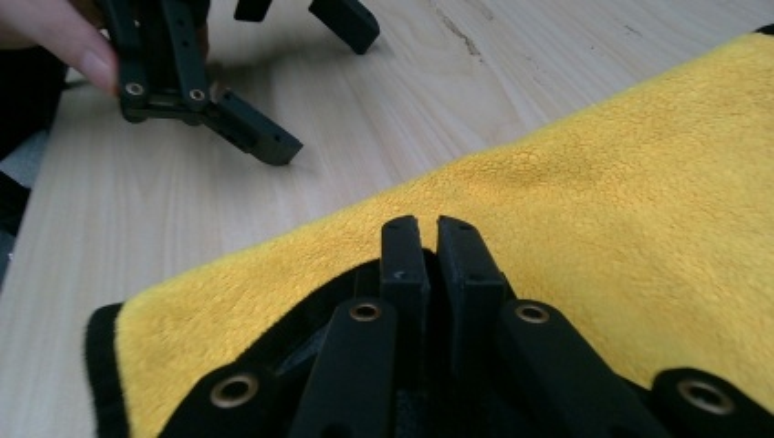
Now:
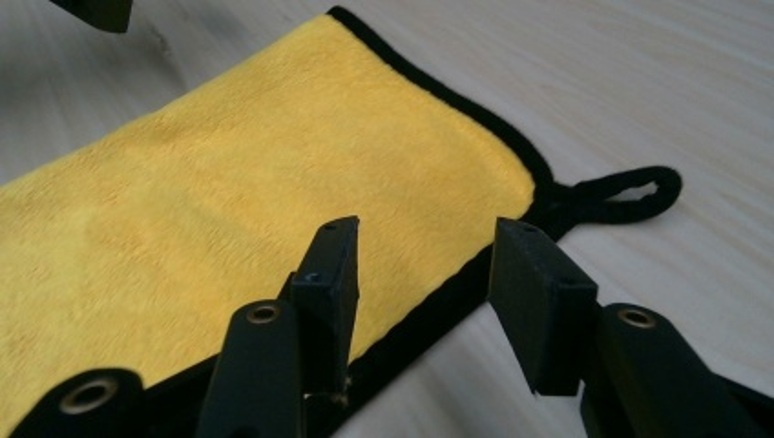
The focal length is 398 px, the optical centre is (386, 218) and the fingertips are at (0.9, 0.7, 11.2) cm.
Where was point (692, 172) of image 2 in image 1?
out of view
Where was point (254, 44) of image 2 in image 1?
[594, 60]
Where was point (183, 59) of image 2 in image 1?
[500, 68]
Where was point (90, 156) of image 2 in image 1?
[434, 185]
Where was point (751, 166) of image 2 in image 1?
out of view
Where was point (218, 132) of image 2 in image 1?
[600, 184]
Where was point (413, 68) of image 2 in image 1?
out of view
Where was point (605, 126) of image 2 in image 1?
out of view
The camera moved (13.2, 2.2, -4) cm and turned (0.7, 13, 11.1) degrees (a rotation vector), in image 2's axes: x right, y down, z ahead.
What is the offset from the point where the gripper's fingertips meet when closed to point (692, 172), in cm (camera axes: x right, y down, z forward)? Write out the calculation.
In image 1: out of view, so can't triangulate
Depth by eye ≈ 18.1 cm
Right of the camera ≈ 14.1 cm
Down from the camera ≈ -2.1 cm
Offset = (right, down, depth) − fingertips = (14.1, -2.1, 18.1) − (0.9, 0.7, 11.2) = (13.2, -2.8, 6.9) cm
Between the fingers? no
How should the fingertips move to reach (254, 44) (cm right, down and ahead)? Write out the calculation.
In image 1: (594, 60)
Lens distortion: small
Without the rotation = (594, 60) rotated by (-0.7, -13, -11.1) degrees = (459, 52)
Shift in x = 459 − 254 = 205 px
Pixels from centre = 459 − 386 = 73 px
Depth = (focal length × move right − pixels from centre × move ahead) / shift = (398 × 13.2 − 73 × (-4)) / 205 = (5253.6 − (-292)) / 205 = 5545.6 / 205 = 27.1 cm
Right of the camera = (x − centre x) × depth / focal length = (254 − 386) × 27.1 / 398 = -9.0 cm
Down from the camera = (y − centre y) × depth / focal length = (44 − 218) × 27.1 / 398 = -11.8 cm
Offset = (right, down, depth) − fingertips = (-9.0, -11.8, 27.1) − (0.9, 0.7, 11.2) = (-9.9, -12.5, 15.9) cm
Between the fingers? no
